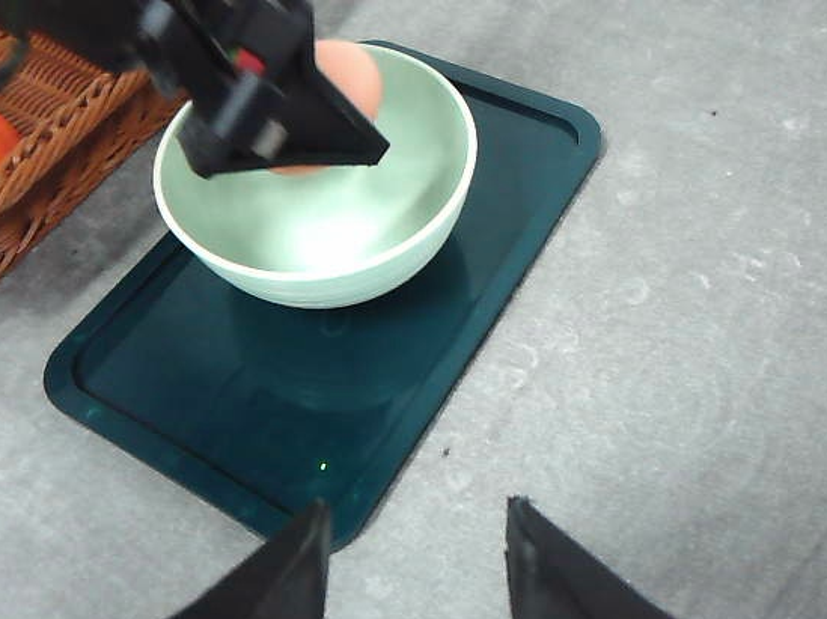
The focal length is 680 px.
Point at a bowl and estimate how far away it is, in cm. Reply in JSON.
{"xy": [333, 237], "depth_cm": 32.8}
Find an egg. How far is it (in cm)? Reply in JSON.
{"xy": [344, 60], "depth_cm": 29.0}
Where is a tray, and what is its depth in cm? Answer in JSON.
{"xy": [270, 407], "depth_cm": 29.2}
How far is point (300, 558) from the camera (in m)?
0.100
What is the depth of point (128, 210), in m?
0.356
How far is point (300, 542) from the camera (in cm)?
10.5
